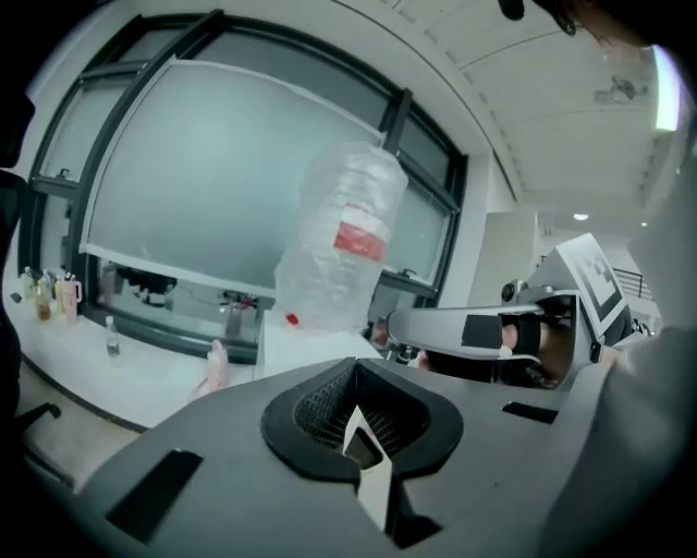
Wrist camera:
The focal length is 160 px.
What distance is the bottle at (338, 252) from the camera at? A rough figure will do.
about 33 centimetres

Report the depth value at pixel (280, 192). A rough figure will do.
about 76 centimetres

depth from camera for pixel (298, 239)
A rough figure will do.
about 34 centimetres

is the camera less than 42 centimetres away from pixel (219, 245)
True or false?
false

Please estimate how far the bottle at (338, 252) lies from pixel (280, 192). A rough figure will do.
about 67 centimetres

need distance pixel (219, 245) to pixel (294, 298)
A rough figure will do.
about 65 centimetres

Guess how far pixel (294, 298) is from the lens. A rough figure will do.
about 35 centimetres

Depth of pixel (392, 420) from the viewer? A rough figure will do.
about 7 centimetres

